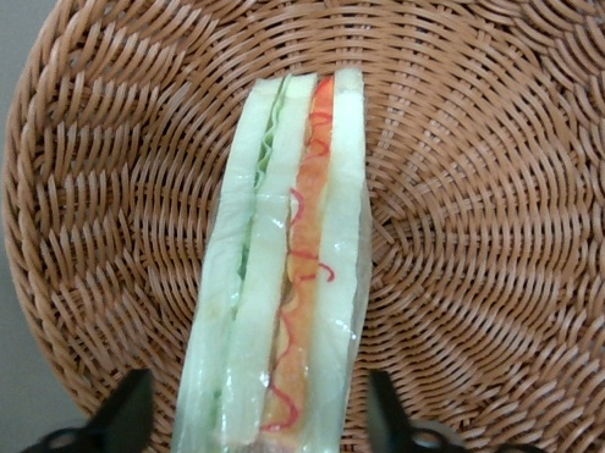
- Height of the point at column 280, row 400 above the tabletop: 120 mm
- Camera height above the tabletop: 234 mm
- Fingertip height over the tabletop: 94 mm
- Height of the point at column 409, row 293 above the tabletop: 15 mm
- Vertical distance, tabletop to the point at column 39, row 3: 0 mm
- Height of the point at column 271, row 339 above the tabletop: 110 mm
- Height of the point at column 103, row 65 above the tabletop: 41 mm
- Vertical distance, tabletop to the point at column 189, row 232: 16 mm
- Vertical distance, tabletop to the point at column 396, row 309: 15 mm
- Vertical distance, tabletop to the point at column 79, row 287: 40 mm
